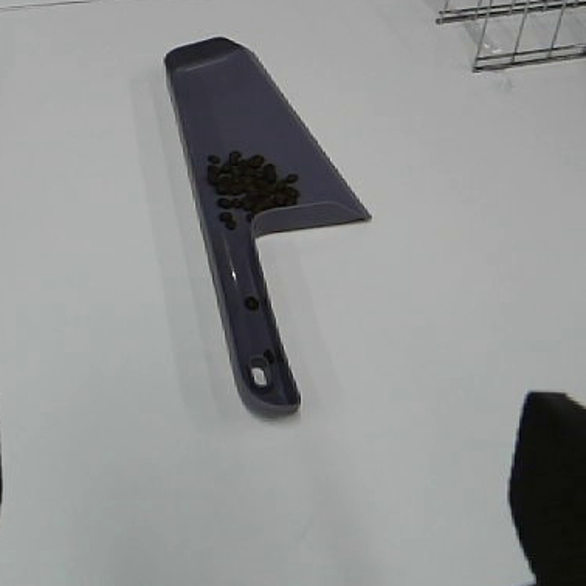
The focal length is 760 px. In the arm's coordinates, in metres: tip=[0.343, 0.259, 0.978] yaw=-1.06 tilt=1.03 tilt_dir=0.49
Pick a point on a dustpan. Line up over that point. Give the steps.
Dustpan: pixel (267, 168)
Going straight down, the gripper lands: below the picture
Offset right in the picture ≈ 0.019 m
Offset up in the picture ≈ 0.323 m
Picture right, in the arm's axes = (cos(yaw), sin(yaw)) = (cos(-1.06), sin(-1.06)) = (0.489, -0.872)
Picture up, in the arm's axes = (-sin(yaw), cos(yaw)) = (0.872, 0.489)
Move = offset right × picture right + offset up × picture up = 0.019 × (0.489, -0.872) + 0.323 × (0.872, 0.489) = (0.291, 0.141) m
Target = tip + move = (0.343, 0.259) + (0.291, 0.141) = (0.634, 0.400) m
Distance to move = √(0.291² + 0.141²) = 0.323 m
Already lined up (within 0.02 m)? 0.323 ≥ 0.02, so no
